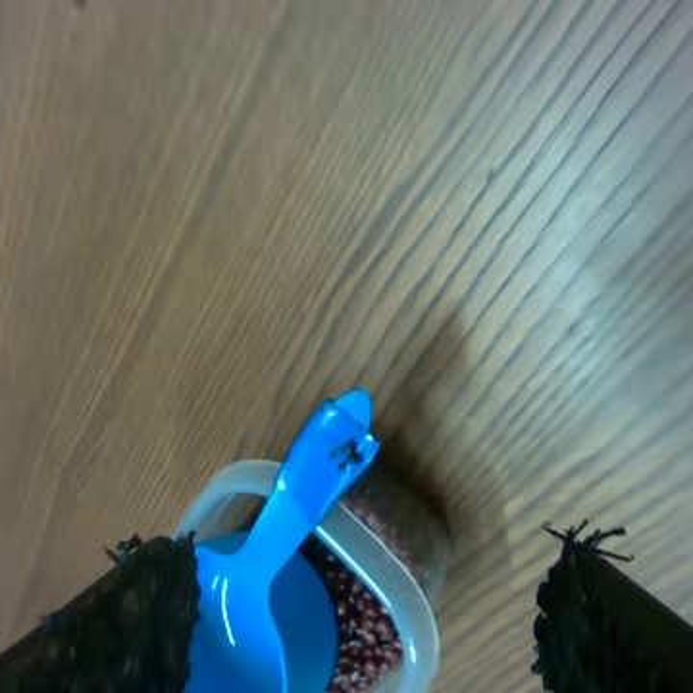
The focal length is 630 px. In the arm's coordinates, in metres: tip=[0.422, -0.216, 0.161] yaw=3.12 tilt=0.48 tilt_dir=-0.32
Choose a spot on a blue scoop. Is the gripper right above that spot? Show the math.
Blue scoop: at (262, 651)
Where the gripper would land: (580, 324)
Error right in the picture ≈ -0.089 m
Error up in the picture ≈ -0.116 m
Picture right, in the arm's axes = (cos(yaw), sin(yaw)) = (cos(3.12), sin(3.12)) = (-1.000, 0.022)
Picture up, in the arm's axes = (-sin(yaw), cos(yaw)) = (-0.022, -1.000)
Move = error right · picture right + error up · picture up = -0.089 · (-1.000, 0.022) + (-0.116) · (-0.022, -1.000) = (0.092, 0.114) m
New position = tip + move = (0.422, -0.216) + (0.092, 0.114) = (0.514, -0.102) m
Distance to move = √(0.092² + 0.114²) = 0.146 m
Lined up (within 0.02 m)? 0.146 ≥ 0.02, so no
